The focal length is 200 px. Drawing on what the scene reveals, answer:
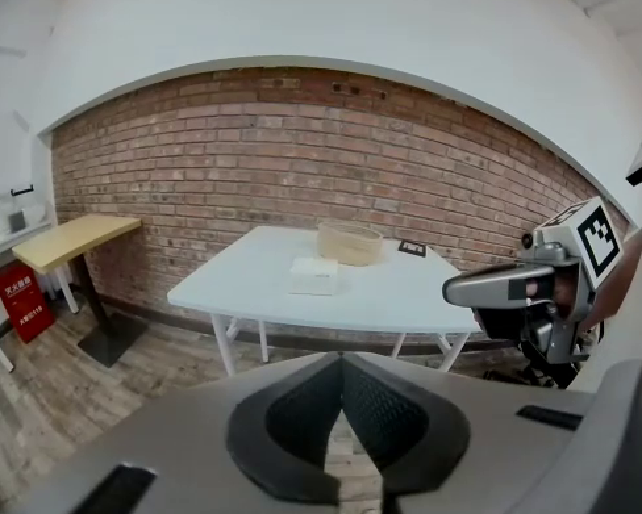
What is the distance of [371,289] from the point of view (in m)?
0.464

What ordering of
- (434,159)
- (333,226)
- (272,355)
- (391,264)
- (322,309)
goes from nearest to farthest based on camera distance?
(322,309)
(391,264)
(333,226)
(434,159)
(272,355)

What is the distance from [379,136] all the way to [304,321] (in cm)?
78.7

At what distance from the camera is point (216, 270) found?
18.90 inches

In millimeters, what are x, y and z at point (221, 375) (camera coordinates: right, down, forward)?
(-546, 631, 937)

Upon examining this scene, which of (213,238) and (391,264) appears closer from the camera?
(391,264)

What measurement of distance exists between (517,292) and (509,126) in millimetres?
1165

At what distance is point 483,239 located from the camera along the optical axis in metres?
0.864

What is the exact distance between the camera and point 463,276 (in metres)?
0.160

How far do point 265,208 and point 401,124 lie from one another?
706mm

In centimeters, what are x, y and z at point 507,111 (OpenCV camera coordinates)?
(77.6, -63.9, 51.6)

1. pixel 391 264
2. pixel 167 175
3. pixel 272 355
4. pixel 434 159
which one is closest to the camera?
pixel 391 264

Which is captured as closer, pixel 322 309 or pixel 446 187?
pixel 322 309

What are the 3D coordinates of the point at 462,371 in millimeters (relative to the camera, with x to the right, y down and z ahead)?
(907, 762, 1001)

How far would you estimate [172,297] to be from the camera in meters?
0.355

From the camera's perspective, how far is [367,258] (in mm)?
569

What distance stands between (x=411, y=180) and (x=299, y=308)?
0.749 meters

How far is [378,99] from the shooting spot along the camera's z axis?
68.0cm

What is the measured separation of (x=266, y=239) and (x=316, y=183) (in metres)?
0.328

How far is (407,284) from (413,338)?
0.832m

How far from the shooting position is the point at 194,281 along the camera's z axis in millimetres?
418

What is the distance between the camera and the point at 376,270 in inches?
22.29

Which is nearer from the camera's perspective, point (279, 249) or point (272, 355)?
point (279, 249)
